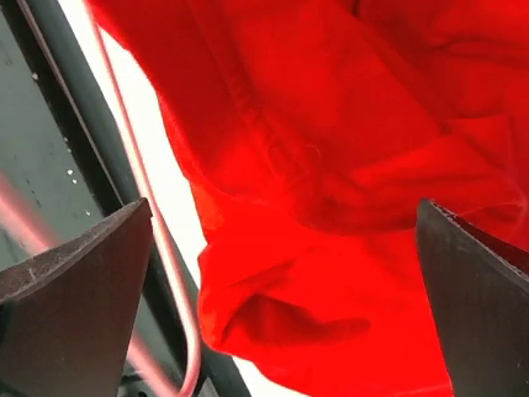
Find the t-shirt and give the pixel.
(365, 99)
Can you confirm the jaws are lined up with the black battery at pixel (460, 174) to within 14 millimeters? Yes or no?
There isn't a black battery in this view.
